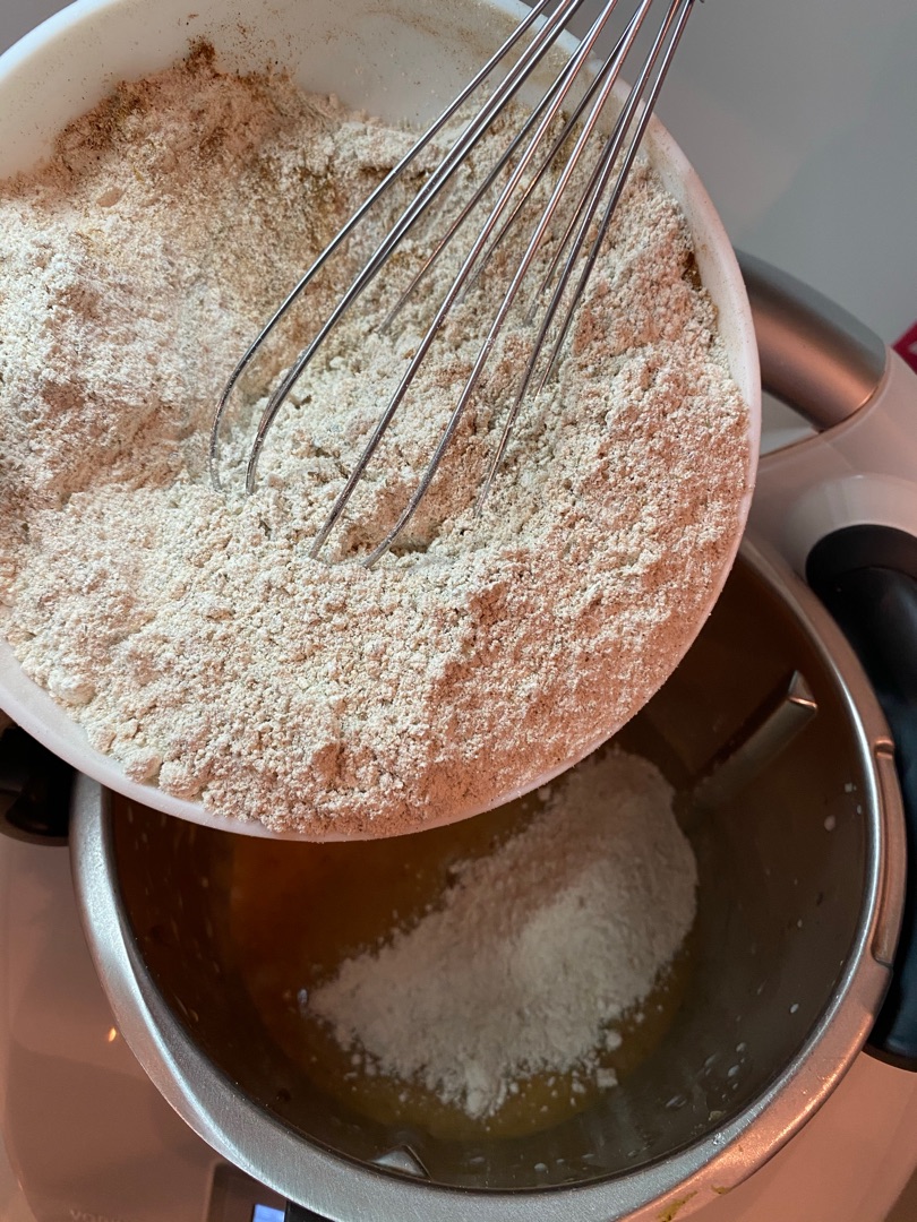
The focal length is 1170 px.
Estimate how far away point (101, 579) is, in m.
0.22
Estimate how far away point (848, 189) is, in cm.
33.8
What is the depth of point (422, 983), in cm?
29.5
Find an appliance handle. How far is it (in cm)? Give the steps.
Location: (811, 347)
Endpoints: (738, 252), (858, 410)
Size in pixels = sqrt((858 - 738)**2 + (410 - 252)**2) = 198 px
Actual size ~ 4.6 cm
Depth = focal length * actual size / size in pixels = 1170 * 4.6 / 198 = 27.2 cm
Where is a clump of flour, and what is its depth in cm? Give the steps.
Location: (528, 946)
Endpoints: (377, 1070), (674, 818)
Size in pixels = sqrt((674 - 377)**2 + (1070 - 818)**2) = 390 px
Actual size ~ 10.0 cm
Depth = focal length * actual size / size in pixels = 1170 * 10.0 / 390 = 30.0 cm
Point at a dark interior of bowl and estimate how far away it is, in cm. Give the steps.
Location: (742, 928)
Endpoints: (210, 1056), (870, 829)
Size in pixels = sqrt((870 - 210)**2 + (1056 - 829)**2) = 698 px
Actual size ~ 16.5 cm
Depth = focal length * actual size / size in pixels = 1170 * 16.5 / 698 = 27.7 cm
